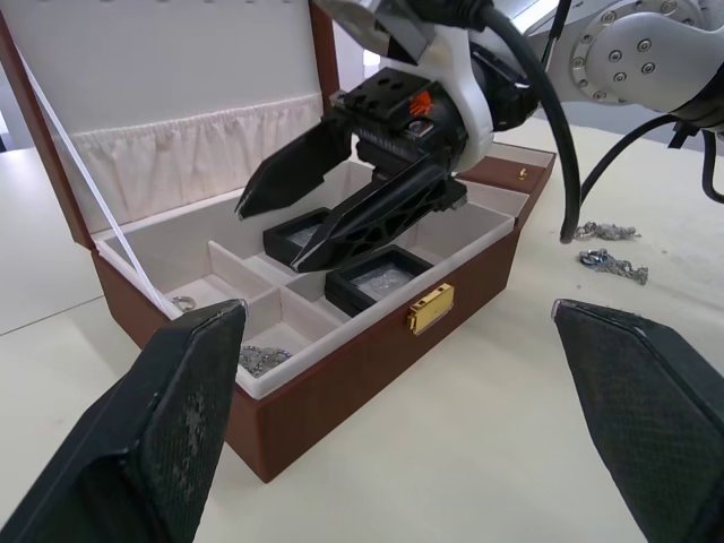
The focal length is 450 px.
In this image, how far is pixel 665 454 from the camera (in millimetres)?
66

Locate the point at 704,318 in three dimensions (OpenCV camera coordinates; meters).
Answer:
(0.242, 0.034, 0.316)

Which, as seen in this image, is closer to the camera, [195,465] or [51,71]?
[195,465]

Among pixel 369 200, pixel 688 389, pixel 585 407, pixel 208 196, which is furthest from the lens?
pixel 208 196

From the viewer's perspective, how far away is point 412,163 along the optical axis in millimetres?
194

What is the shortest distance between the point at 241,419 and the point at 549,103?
0.574ft

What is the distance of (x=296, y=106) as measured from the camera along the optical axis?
384mm

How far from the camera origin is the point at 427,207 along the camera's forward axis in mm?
194

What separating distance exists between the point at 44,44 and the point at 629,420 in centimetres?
31.8

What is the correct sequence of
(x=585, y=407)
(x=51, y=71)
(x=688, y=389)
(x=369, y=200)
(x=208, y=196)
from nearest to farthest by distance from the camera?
(x=688, y=389) < (x=585, y=407) < (x=369, y=200) < (x=51, y=71) < (x=208, y=196)

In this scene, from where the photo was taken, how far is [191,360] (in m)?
0.07

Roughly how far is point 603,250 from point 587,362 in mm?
331

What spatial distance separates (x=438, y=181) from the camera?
0.592 ft

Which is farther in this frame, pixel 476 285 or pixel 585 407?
pixel 476 285

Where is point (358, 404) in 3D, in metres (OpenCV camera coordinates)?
(-0.003, 0.070, 0.235)

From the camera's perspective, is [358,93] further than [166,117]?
No

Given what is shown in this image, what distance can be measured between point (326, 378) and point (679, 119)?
230 millimetres

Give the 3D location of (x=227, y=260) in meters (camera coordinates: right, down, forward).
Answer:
(-0.095, -0.007, 0.312)

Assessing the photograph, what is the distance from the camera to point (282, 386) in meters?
0.19

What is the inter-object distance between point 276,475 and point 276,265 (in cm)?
17.9

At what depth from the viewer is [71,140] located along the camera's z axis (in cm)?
26.7

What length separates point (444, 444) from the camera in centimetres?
22.8

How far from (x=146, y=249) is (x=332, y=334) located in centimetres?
16.2
